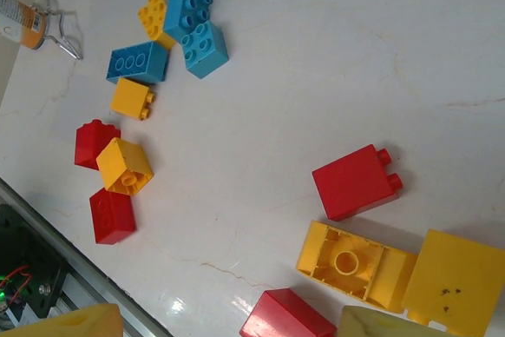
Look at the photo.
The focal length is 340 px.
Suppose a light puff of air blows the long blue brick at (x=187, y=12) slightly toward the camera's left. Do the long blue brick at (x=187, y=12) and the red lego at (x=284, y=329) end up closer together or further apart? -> Further apart.
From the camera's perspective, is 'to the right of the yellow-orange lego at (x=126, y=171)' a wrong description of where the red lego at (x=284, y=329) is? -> No.
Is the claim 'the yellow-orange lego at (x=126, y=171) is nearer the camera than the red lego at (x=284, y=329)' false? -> Yes.
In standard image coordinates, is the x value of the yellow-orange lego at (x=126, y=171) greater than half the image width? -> No.
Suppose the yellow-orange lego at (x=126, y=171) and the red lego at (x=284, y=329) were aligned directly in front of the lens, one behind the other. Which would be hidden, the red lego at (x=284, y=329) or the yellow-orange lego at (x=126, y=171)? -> The yellow-orange lego.
